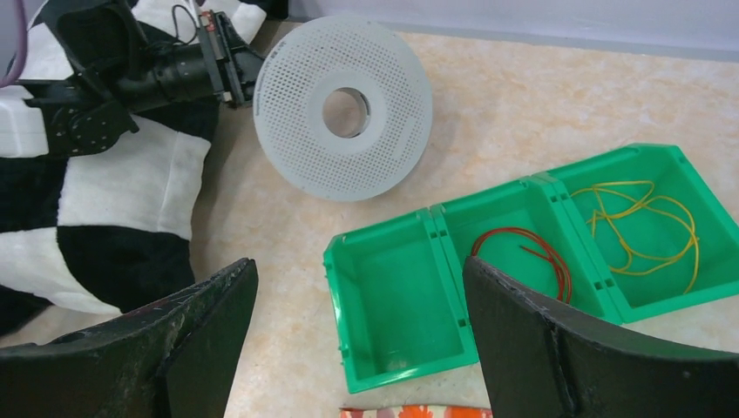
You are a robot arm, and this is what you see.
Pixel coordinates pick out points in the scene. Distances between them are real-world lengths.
The vector from the spot at column 628, row 313 to the spot at column 364, row 35 has a length of 36.0cm.
The range from the camera to the spot at column 556, row 149 is 47.3cm.
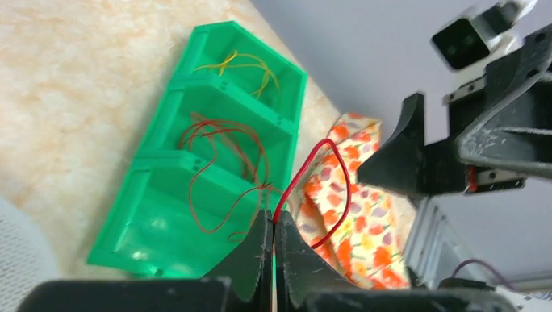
The vector from the spot at column 499, row 212 to the spot at column 379, row 19 has a length of 47.5cm.
The range from the camera to the spot at column 157, row 47 is 50.6cm.
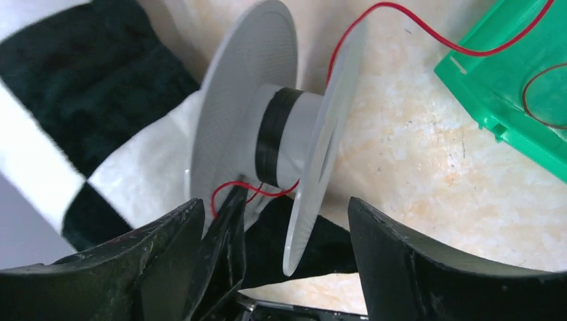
The vector from the spool seen at column 234, row 87 to the green bin seen at column 495, row 80 has a length of 21.9cm.
The range from the camera to the spool seen at column 234, row 87 is 18.1cm.
